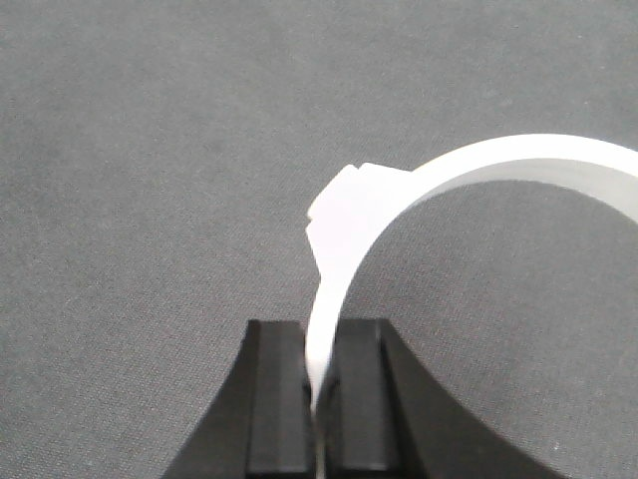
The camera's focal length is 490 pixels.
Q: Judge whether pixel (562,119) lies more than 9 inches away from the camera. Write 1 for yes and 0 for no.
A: 1
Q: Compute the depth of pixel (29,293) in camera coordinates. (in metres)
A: 0.332 metres.
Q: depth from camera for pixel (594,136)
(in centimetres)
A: 42.6 centimetres.
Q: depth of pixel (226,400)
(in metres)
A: 0.089 metres.
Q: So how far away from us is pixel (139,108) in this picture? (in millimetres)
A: 414 millimetres.
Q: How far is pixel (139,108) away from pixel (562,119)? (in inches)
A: 14.3 inches.
